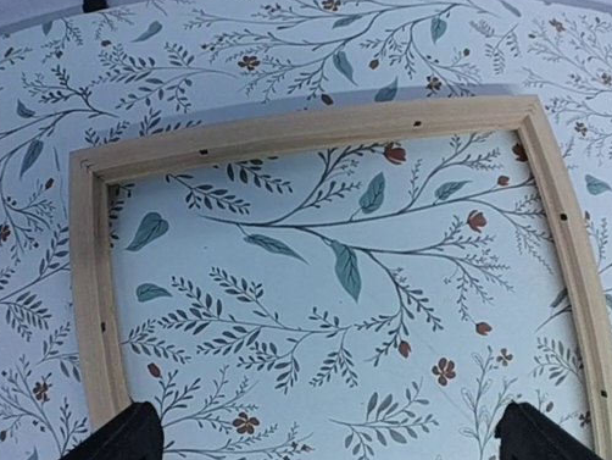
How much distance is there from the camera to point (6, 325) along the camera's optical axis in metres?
0.231

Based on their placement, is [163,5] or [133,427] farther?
[163,5]

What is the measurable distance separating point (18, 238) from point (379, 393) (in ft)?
0.869

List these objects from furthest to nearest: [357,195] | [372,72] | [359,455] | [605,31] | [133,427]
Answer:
[605,31]
[372,72]
[357,195]
[359,455]
[133,427]

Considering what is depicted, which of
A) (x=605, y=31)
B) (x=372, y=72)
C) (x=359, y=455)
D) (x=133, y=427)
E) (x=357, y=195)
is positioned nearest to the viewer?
(x=133, y=427)

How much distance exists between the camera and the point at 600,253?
27.3cm

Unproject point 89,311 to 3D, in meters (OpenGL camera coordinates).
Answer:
(-0.126, -0.047, -0.216)

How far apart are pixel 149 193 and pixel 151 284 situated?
0.060 meters

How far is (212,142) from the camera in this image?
248mm

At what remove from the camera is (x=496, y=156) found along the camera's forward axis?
0.942 ft

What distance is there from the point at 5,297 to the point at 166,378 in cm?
13.2

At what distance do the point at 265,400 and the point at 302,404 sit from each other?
23 mm

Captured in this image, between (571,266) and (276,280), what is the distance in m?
0.204

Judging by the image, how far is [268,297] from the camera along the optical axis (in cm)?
25.0

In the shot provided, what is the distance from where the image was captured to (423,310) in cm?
25.4

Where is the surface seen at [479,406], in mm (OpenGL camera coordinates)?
(113, -117, -240)

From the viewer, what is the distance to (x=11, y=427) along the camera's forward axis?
21.4cm

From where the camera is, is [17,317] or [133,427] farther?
[17,317]

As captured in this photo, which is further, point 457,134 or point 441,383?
point 457,134

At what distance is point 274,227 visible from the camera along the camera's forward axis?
262 millimetres

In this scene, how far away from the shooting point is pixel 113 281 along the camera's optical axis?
24.6 cm

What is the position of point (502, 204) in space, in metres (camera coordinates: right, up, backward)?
(0.142, 0.018, -0.277)

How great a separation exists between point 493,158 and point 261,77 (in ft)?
0.599
